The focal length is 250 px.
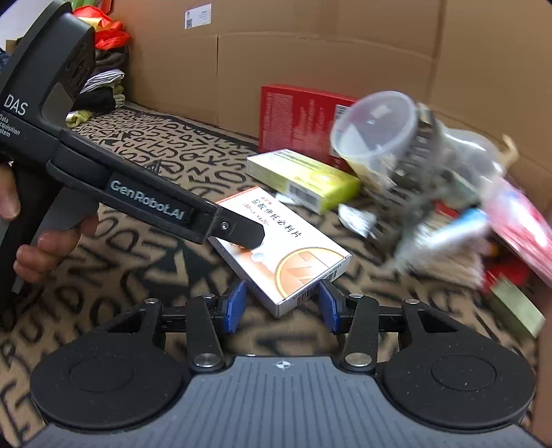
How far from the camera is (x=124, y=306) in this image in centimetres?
14.6

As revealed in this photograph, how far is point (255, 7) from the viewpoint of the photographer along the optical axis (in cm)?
28.5

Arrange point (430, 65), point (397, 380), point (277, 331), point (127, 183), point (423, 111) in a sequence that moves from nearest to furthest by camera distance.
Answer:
point (397, 380) < point (127, 183) < point (277, 331) < point (423, 111) < point (430, 65)

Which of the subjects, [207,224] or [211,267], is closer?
[207,224]

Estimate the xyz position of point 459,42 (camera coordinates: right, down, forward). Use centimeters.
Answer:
(19.9, -20.0, 17.4)

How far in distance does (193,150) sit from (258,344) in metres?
0.310

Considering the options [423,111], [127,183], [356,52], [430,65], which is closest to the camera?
[127,183]

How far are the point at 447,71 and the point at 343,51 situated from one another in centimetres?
13.1

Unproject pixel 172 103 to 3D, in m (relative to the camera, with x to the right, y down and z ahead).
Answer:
(-0.231, -0.266, 0.494)

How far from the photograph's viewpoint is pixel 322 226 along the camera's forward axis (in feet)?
0.753

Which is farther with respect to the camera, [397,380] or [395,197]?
[395,197]

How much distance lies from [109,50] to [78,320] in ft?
2.318

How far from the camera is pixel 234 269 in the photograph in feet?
0.563

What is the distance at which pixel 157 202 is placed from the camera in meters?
0.089

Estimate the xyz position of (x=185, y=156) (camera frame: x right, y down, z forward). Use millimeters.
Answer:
(-129, -97, 345)

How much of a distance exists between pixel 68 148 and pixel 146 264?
13.3 cm

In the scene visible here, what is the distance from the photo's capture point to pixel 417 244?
188 mm

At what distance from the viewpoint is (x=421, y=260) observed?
18.0 cm

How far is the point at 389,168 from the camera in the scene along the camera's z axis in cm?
20.8

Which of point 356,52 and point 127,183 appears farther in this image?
point 356,52

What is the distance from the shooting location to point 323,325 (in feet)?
0.486

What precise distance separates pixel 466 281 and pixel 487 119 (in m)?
0.183

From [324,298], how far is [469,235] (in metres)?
0.128
